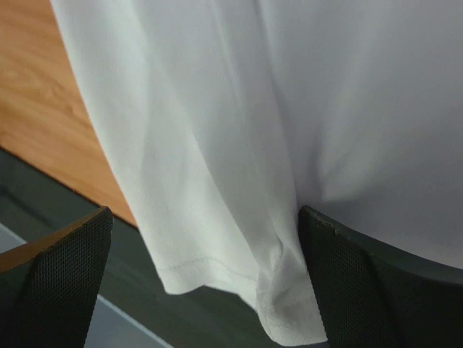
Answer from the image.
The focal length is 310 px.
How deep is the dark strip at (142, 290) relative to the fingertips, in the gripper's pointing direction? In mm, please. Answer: 10
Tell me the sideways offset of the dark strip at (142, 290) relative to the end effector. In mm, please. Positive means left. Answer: 56
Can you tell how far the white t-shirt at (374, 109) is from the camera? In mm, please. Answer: 117
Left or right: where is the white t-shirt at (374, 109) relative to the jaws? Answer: right
